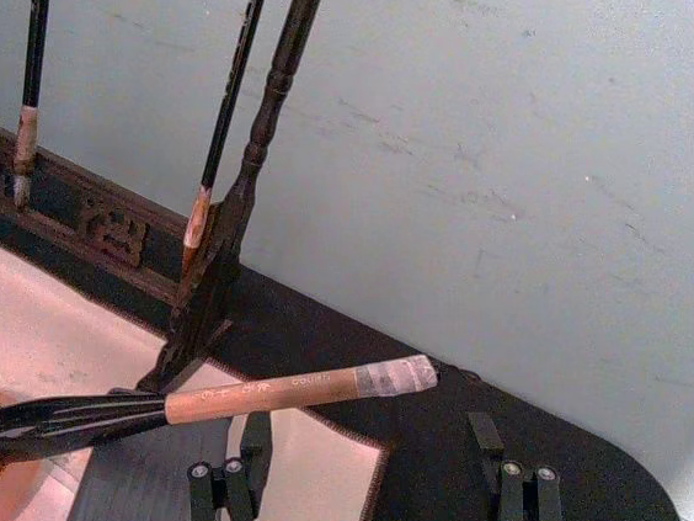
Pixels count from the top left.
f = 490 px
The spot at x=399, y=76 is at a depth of 40.1 centimeters.
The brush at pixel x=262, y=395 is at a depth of 19.4 centimeters.
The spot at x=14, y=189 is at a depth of 30.4 centimeters.
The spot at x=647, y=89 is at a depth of 35.8 centimeters.
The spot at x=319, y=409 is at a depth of 34.7 centimeters.
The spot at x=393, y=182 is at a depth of 43.1 centimeters.
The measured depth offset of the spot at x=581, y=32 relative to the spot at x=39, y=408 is 15.9 centimeters.
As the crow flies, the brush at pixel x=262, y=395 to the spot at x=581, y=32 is 34.4 centimeters.
